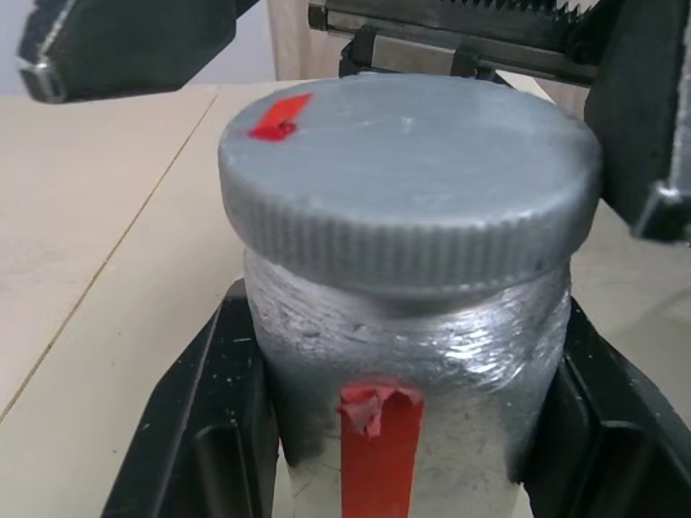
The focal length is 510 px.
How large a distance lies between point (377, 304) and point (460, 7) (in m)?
0.075

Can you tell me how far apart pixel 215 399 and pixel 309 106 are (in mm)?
39

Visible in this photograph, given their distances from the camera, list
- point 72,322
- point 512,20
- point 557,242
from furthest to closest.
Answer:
point 72,322 > point 512,20 > point 557,242

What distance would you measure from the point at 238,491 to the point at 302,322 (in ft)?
0.079

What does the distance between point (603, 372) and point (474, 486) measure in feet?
0.075

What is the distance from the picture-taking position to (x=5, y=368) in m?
0.246

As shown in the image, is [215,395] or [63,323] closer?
[215,395]

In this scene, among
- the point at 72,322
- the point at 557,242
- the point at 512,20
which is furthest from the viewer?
the point at 72,322

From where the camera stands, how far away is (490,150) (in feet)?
0.192

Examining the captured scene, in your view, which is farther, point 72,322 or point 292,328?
point 72,322

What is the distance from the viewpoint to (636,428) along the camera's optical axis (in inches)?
2.31

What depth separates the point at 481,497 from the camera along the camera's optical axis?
0.072m

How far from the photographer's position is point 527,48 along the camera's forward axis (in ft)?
0.327

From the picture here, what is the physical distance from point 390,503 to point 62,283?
0.938ft

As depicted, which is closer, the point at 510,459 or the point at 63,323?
the point at 510,459

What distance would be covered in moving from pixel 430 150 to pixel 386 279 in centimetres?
1.7

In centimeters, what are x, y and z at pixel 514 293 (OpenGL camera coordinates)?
(1.8, -0.4, -5.5)

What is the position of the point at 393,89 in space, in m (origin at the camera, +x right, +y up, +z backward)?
(0.007, 0.024, -0.073)

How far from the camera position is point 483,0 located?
10.0 cm

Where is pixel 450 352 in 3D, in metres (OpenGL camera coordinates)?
(0.011, -0.010, -0.056)

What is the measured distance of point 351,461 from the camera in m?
0.066

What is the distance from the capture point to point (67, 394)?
0.755 feet

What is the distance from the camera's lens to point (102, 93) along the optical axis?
2.49 inches
